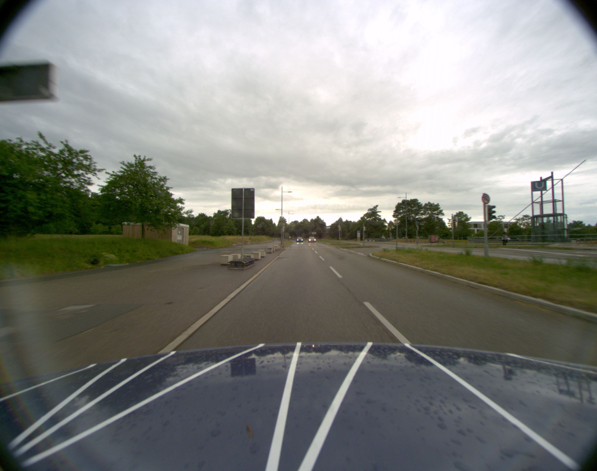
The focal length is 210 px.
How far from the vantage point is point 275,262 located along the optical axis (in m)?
13.8

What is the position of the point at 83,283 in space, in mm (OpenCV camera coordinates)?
(-7538, 1588, 7320)

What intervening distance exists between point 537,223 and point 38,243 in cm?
5748

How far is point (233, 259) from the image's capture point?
474 inches

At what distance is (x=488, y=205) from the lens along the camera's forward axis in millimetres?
11410

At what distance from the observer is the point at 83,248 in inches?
445

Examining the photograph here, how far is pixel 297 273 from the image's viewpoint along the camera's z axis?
32.2ft

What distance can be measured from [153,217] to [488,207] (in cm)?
2365

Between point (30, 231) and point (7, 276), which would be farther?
point (30, 231)

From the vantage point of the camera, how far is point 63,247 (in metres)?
10.6

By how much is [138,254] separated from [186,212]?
4932mm

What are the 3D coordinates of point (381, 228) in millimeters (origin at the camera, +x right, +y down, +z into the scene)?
(24497, -2898, 63167)

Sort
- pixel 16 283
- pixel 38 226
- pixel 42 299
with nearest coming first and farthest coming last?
pixel 42 299 < pixel 16 283 < pixel 38 226

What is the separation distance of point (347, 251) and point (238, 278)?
1664 cm

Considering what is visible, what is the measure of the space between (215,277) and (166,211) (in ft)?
35.4

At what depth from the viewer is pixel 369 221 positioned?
68208 millimetres

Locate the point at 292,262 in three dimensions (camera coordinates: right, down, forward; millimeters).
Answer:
(-502, 1619, 13789)

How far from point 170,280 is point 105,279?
2691mm

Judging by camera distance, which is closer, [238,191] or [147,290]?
[147,290]

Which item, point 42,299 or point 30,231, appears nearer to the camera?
point 42,299

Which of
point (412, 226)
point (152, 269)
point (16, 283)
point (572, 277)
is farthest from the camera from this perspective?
point (412, 226)

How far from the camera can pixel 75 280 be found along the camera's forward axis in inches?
308

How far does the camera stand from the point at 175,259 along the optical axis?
48.1 feet
